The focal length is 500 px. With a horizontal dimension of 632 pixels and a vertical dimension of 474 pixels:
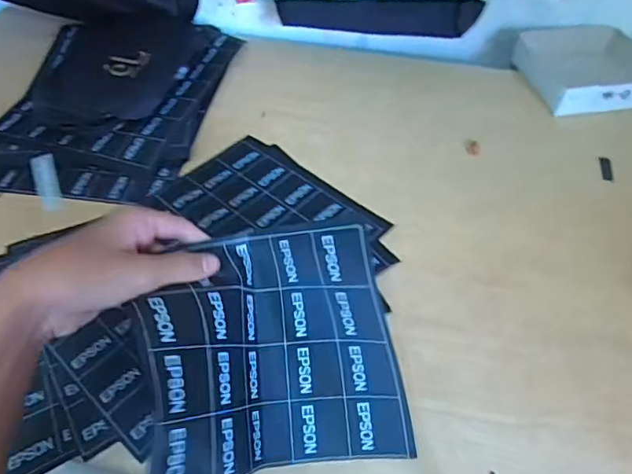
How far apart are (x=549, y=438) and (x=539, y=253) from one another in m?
0.16

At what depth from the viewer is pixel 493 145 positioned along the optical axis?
1.842ft

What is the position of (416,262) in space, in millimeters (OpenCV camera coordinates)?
(91, 24, 450)

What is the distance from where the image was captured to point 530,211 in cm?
47.5

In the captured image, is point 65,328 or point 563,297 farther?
point 563,297

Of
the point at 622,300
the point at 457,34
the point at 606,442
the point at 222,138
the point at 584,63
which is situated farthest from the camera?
the point at 584,63

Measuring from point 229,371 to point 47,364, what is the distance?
16.9cm

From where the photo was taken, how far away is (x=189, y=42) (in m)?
0.67

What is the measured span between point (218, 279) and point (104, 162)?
0.890 feet

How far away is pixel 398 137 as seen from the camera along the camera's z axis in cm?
56.5

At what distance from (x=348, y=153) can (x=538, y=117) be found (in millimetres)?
242

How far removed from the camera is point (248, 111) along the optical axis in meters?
0.60

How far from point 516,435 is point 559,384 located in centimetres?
5.4

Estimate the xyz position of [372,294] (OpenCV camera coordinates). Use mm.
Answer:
(37, 37, 321)

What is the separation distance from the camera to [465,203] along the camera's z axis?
1.610 feet

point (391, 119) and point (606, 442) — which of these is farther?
point (391, 119)

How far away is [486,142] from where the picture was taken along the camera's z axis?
0.56 metres

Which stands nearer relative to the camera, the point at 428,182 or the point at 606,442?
the point at 606,442

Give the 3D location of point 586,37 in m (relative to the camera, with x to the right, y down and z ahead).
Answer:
(0.370, -0.273, 0.681)

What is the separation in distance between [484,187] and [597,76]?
337 millimetres

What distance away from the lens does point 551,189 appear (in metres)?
0.51

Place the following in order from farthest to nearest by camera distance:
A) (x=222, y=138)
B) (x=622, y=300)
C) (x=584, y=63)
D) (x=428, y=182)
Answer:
(x=584, y=63) → (x=222, y=138) → (x=428, y=182) → (x=622, y=300)

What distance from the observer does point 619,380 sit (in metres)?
0.38
